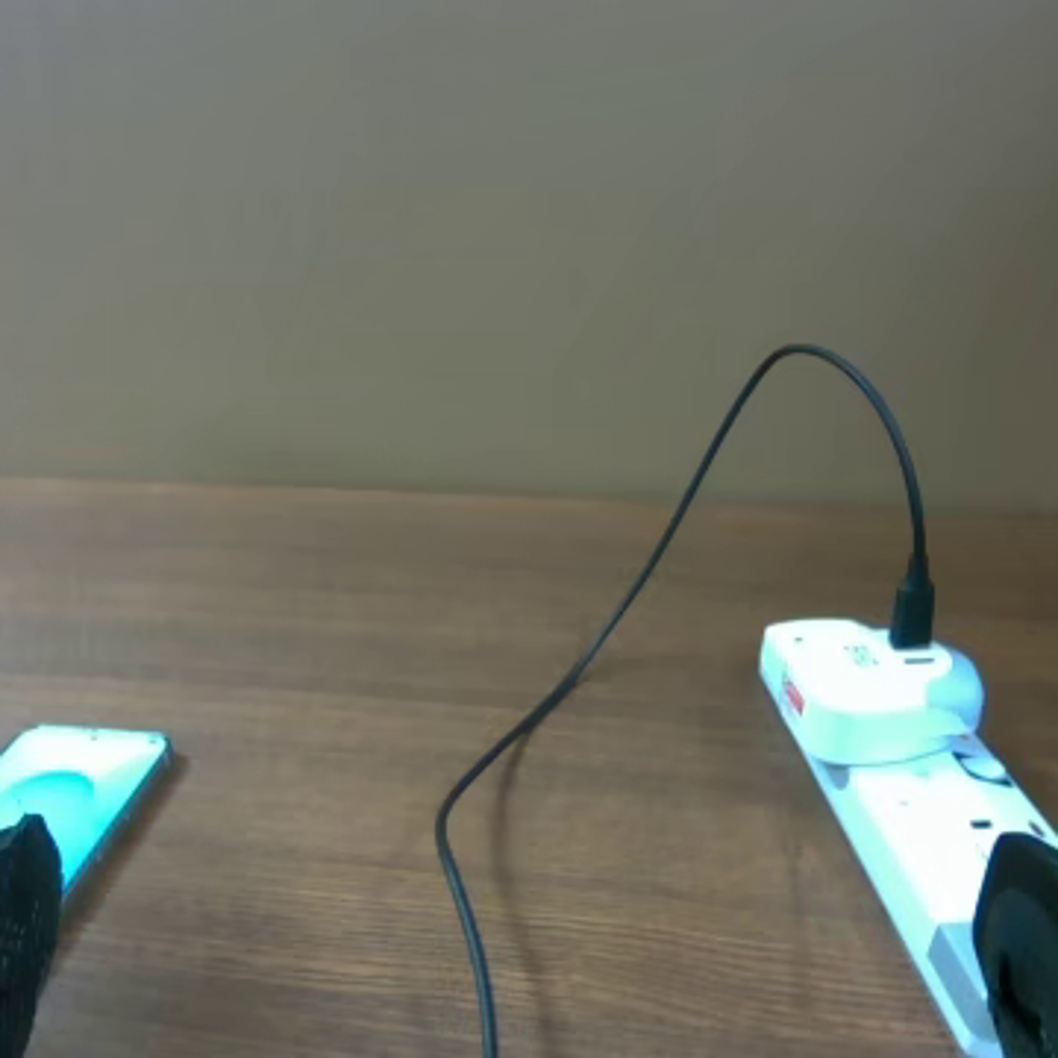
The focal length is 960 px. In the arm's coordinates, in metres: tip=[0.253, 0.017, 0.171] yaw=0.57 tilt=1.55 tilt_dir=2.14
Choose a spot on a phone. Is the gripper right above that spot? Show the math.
Phone: pixel (74, 774)
Spot straight below the gripper: below the picture
Gap right in the picture ≈ -0.175 m
Gap up in the picture ≈ 0.220 m
Picture right, in the arm's axes = (cos(yaw), sin(yaw)) = (cos(0.57), sin(0.57)) = (0.842, 0.540)
Picture up, in the arm's axes = (-sin(yaw), cos(yaw)) = (-0.540, 0.842)
Move = gap right × picture right + gap up × picture up = -0.175 × (0.842, 0.540) + 0.220 × (-0.540, 0.842) = (-0.266, 0.091) m
New position = tip + move = (0.253, 0.017) + (-0.266, 0.091) = (-0.013, 0.108) m
Distance to move = √((-0.266)² + 0.091²) = 0.281 m
Lined up (within 0.02 m)? 0.281 ≥ 0.02, so no
